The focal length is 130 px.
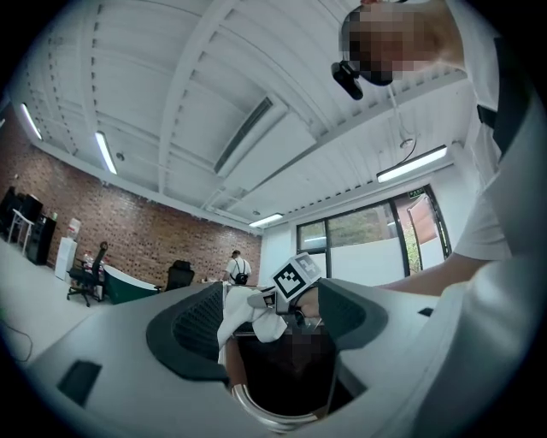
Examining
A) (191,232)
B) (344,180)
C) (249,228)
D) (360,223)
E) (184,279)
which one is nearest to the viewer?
(184,279)

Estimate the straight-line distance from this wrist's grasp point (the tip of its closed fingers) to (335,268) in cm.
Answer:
355.1

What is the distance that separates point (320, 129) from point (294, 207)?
2446 mm

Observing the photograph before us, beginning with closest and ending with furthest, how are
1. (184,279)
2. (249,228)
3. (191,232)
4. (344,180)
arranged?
(184,279) → (344,180) → (191,232) → (249,228)

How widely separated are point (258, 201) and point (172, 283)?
2830 mm

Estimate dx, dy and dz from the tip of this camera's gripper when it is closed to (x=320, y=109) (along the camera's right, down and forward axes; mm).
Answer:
(591, -1424, 1189)

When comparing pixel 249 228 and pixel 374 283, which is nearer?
pixel 374 283

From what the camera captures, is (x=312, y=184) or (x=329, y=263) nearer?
(x=312, y=184)

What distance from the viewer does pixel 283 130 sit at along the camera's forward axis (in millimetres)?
1267

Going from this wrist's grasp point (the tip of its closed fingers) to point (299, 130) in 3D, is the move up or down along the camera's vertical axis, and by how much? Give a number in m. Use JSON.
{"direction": "up", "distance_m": 1.024}

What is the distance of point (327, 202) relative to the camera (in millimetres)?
3217

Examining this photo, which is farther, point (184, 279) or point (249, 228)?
point (249, 228)

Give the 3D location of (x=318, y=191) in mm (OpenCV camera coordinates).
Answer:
(1097, -646, 2975)

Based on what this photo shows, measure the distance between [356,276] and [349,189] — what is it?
209.6cm

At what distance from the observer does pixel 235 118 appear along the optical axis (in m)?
1.445

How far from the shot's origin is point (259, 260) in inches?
187.05

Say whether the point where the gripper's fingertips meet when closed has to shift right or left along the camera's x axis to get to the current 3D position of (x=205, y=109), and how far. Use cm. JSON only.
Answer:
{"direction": "left", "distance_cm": 89.2}

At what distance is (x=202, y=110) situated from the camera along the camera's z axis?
50.80 inches

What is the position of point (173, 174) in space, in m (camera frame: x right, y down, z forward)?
(-2.251, -1.002, 2.439)

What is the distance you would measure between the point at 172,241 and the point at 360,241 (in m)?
4.841

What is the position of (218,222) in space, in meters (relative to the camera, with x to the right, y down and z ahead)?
(-1.763, 0.158, 3.997)

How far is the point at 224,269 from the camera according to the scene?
147.72 inches

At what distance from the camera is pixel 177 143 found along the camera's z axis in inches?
68.04

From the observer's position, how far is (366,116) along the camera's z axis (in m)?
1.155

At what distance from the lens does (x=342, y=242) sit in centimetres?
310.1

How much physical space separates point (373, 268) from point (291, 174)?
9.166ft

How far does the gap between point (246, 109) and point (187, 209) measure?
308.1 centimetres
